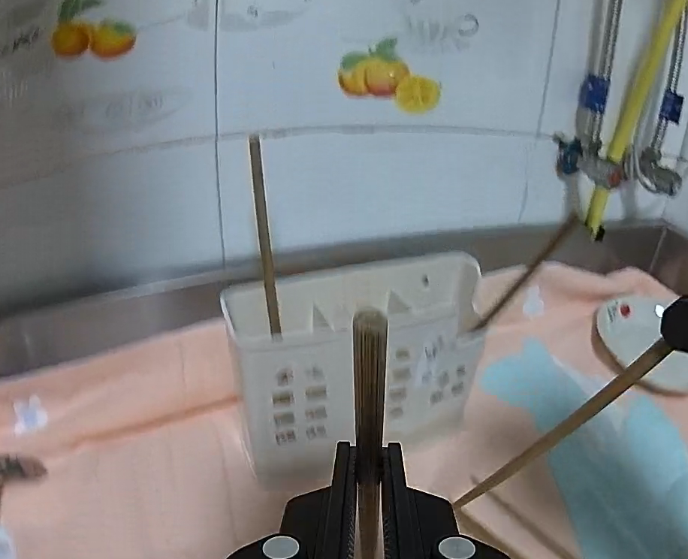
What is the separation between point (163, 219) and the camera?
363 millimetres

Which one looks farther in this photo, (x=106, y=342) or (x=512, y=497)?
(x=106, y=342)

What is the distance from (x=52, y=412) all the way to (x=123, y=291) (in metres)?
0.13

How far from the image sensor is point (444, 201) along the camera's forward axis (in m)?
0.46

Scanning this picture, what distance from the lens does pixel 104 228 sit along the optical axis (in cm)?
34.5

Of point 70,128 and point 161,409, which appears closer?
point 70,128

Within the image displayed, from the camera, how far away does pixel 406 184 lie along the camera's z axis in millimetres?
434

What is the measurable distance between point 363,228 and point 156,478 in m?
0.29

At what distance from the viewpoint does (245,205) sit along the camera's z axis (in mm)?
387

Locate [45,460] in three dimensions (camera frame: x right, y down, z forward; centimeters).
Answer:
(-25.8, 14.3, 31.2)

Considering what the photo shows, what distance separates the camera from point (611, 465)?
34.6 centimetres

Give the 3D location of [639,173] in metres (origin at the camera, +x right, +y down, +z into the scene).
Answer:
(0.376, -0.149, 0.501)

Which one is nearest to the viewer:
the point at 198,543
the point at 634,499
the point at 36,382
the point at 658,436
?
the point at 198,543

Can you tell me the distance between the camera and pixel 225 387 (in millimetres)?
390

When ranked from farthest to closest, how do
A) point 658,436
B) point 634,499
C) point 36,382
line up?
point 658,436
point 36,382
point 634,499

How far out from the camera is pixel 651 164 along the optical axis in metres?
0.49

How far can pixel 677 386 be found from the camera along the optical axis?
0.41 meters

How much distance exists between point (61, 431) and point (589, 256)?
2.075ft

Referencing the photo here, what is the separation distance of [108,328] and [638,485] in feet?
1.60

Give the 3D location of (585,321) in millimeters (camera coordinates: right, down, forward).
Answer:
(305, 46, 528)

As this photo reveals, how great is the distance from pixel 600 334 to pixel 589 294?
0.08 meters

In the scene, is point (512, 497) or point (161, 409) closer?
point (512, 497)

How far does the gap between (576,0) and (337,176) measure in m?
0.33
